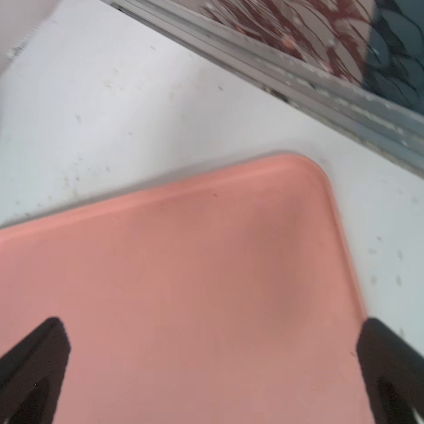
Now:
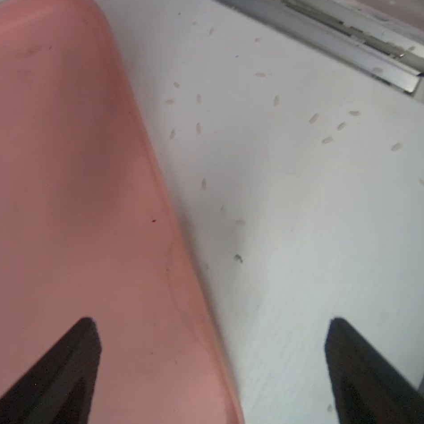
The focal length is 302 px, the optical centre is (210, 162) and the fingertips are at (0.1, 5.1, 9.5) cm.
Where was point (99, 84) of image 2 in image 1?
[313, 225]
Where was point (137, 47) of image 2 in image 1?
[344, 199]
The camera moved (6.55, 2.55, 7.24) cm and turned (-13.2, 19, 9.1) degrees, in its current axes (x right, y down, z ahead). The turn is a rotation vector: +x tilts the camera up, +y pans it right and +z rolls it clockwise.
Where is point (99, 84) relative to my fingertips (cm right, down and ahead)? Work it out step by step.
In image 1: (313, 225)
Lens distortion: small
Without the rotation = (313, 225) rotated by (13.2, -19, -9.1) degrees = (211, 145)
Disparity in x = 211 - 99 = 112 px
Pixels from centre = 211 - 210 = 1 px
Depth = (focal length * move right - pixels from centre * move ahead) / disparity = (302 * 6.55 - 1 * 7.24) / 112 = (1978.1 - 7.24) / 112 = 1970.86 / 112 = 17.6 cm
Right of the camera ~ -6.5 cm
Down from the camera ~ -4.3 cm
From the fingertips = (right, down, depth) - fingertips = (-6.5, -4.3, 17.6) - (0.1, 5.1, 9.5) = (-6.6, -9.4, 8.1) cm
Is that point where the fingertips would close? no
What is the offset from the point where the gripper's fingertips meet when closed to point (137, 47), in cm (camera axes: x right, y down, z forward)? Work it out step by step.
In image 1: (344, 199)
Lens distortion: small
Without the rotation = (344, 199) rotated by (13.2, -19, -9.1) degrees = (235, 116)
Disparity in x = 235 - 137 = 98 px
Pixels from centre = 235 - 210 = 25 px
Depth = (focal length * move right - pixels from centre * move ahead) / disparity = (302 * 6.55 - 25 * 7.24) / 98 = (1978.1 - 181) / 98 = 1797.1 / 98 = 18.3 cm
Right of the camera ~ -4.5 cm
Down from the camera ~ -6.6 cm
From the fingertips = (right, down, depth) - fingertips = (-4.5, -6.6, 18.3) - (0.1, 5.1, 9.5) = (-4.6, -11.7, 8.8) cm
Is that point where the fingertips would close? no
